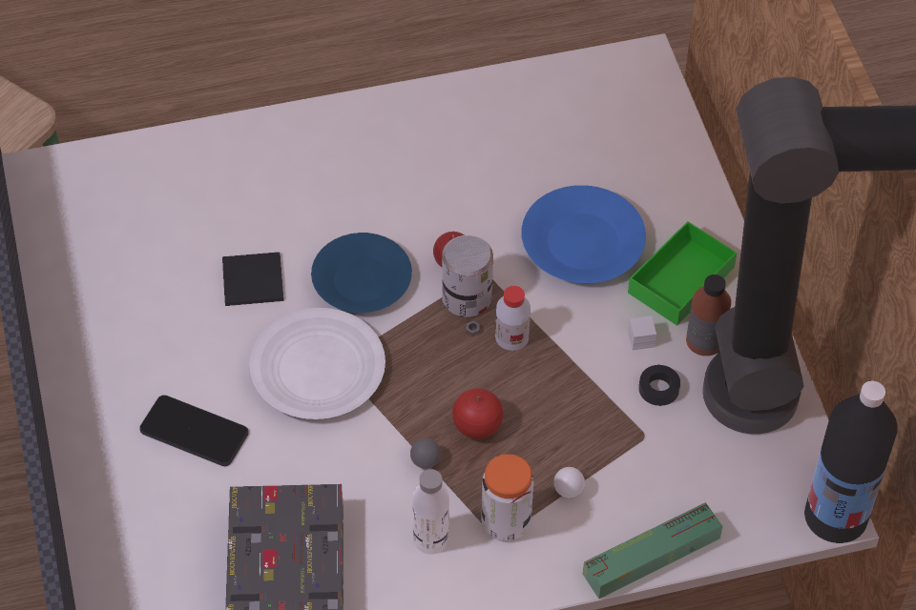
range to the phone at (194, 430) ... 9.8 ft
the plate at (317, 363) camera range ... 10.1 ft
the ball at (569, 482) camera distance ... 9.6 ft
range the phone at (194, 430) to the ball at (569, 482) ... 1.8 ft
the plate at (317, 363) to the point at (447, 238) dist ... 0.9 ft
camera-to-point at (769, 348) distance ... 9.5 ft
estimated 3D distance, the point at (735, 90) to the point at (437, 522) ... 3.0 ft
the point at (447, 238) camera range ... 10.3 ft
